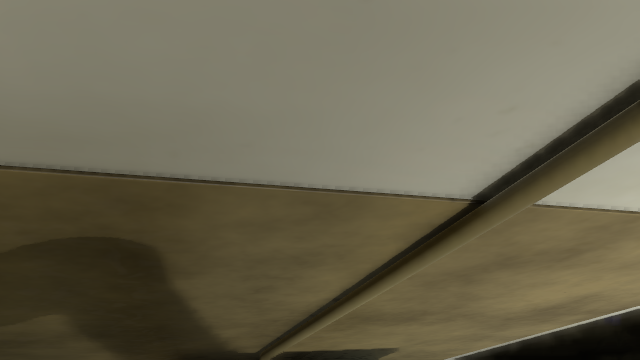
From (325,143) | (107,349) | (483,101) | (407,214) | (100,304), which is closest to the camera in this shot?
(483,101)

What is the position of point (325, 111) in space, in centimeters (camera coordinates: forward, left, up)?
(23.9, -0.2, 3.1)

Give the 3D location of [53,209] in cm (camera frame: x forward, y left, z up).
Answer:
(30.3, 15.2, -1.7)

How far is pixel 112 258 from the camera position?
38.9 centimetres

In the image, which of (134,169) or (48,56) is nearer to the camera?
(48,56)

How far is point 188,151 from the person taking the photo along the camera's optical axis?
0.26 meters

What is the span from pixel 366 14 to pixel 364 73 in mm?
34

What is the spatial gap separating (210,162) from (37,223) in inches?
5.02

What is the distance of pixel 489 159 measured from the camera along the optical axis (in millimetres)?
297

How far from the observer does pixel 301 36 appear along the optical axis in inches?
7.59

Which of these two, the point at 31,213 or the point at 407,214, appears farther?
the point at 407,214

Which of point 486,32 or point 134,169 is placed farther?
point 134,169

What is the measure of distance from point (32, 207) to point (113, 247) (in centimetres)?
7.8

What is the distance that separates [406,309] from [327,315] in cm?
12.0

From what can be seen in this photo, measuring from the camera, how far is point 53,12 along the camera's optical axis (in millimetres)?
173

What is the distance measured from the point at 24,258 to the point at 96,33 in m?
0.26

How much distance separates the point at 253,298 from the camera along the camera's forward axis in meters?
0.53

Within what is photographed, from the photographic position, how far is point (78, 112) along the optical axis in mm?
224

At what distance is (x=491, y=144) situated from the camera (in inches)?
11.05

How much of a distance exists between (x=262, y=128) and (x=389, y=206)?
0.12 meters

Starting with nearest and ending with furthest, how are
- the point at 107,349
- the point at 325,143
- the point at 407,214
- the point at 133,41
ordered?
1. the point at 133,41
2. the point at 325,143
3. the point at 407,214
4. the point at 107,349

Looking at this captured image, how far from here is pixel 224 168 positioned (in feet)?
0.92

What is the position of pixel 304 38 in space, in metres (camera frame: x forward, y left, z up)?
(0.194, 0.006, 0.052)
